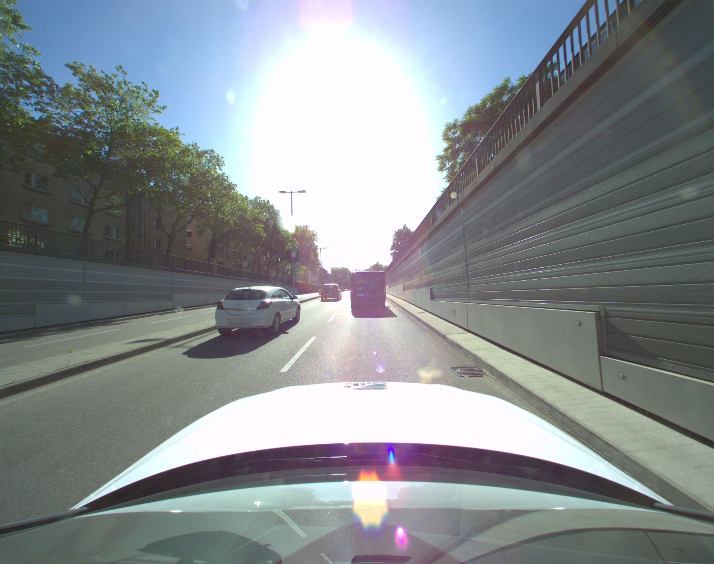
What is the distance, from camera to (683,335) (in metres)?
2.29

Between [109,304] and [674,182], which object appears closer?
[674,182]

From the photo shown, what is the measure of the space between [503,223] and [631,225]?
250cm

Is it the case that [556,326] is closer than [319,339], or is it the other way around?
[556,326]

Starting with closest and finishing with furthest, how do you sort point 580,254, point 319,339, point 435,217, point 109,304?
point 580,254, point 319,339, point 435,217, point 109,304

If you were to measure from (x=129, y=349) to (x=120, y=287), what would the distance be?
43.2 feet

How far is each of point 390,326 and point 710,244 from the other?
7.42m

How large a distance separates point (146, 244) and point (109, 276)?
78.1 ft

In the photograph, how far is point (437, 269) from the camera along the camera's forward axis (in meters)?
10.1

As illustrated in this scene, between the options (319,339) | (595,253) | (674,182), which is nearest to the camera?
(674,182)

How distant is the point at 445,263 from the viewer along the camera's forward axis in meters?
9.01

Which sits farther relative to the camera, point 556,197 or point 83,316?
point 83,316

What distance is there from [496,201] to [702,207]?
346 cm

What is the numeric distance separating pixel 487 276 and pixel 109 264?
18916 millimetres

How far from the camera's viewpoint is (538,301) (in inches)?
166

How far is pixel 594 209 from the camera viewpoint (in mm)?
3128

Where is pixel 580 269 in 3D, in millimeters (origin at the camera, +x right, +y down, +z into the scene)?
(2762, -136, 3377)

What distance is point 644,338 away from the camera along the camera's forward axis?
2.62 metres

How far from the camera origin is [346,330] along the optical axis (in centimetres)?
846

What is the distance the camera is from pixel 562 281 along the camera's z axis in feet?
12.0

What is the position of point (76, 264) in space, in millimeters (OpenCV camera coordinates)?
(-13977, -761, 13076)

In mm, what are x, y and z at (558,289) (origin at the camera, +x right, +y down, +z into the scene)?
(2776, 131, 3781)

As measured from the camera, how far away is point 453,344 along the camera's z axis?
6193 millimetres
